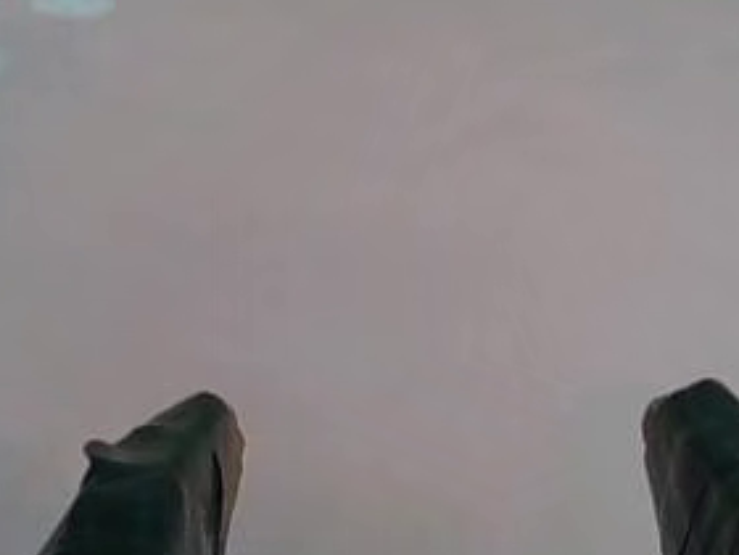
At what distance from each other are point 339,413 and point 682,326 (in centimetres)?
7.2

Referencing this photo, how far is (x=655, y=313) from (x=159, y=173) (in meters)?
0.112

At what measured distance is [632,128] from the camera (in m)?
0.263

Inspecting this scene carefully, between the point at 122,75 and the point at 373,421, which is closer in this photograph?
the point at 373,421

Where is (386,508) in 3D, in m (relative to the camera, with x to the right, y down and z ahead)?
(0.003, 0.040, 0.186)

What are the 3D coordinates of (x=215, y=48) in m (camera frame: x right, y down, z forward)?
(-0.040, -0.059, 0.279)

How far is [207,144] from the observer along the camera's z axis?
9.82 inches

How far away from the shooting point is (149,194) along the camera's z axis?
0.779ft

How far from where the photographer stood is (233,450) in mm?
115

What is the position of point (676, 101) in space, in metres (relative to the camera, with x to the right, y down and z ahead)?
(0.078, -0.044, 0.275)

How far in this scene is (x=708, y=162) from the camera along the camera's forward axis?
0.256m

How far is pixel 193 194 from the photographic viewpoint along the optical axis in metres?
0.237

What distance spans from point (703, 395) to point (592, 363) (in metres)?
0.099

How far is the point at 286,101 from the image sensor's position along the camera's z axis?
263mm

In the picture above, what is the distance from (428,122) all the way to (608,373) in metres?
0.083

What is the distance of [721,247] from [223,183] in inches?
4.31

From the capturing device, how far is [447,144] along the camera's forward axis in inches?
9.94

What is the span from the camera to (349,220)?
0.231m

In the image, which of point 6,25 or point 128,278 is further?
point 6,25

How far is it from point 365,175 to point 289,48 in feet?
0.185
